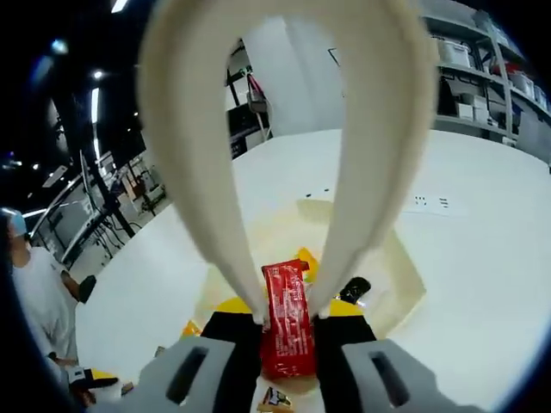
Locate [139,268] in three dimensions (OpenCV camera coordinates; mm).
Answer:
(-300, 111, 275)

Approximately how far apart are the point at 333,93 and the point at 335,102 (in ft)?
0.44

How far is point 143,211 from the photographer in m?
3.07

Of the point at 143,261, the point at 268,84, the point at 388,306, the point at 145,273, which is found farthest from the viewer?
the point at 268,84

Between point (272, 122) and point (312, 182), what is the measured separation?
89.26 inches

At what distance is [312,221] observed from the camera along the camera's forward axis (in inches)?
9.51

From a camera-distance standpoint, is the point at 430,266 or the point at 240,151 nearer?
the point at 430,266

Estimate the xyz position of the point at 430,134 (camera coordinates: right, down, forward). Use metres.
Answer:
(0.538, -0.294, 0.461)

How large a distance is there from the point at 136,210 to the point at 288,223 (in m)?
4.39

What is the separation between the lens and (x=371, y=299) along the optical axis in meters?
0.13

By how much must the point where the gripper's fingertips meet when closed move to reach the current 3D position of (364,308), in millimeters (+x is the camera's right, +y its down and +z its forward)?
(56, 24, 1)

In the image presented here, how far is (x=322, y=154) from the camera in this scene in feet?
1.60

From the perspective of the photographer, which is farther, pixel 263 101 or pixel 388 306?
pixel 263 101

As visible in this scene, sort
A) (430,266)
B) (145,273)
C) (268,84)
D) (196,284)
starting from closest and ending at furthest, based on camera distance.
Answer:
(430,266) → (196,284) → (145,273) → (268,84)

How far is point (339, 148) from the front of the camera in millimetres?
503

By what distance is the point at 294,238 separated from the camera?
232mm

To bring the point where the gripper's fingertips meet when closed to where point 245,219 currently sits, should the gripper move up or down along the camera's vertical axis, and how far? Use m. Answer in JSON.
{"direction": "up", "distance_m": 0.046}

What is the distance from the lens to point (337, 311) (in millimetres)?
83

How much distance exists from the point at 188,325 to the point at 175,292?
0.08 m

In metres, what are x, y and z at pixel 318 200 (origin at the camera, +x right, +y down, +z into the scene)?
(0.045, -0.018, 0.236)

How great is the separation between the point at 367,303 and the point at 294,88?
7.753 ft

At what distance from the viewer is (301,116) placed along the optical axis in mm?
2056

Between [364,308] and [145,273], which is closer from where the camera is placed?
[364,308]

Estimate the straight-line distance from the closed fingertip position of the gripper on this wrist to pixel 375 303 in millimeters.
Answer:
70

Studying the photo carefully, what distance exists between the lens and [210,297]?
0.559 feet

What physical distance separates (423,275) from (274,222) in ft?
0.64

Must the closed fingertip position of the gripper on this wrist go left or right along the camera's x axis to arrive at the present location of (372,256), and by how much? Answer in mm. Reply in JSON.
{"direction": "right", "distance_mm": 80}
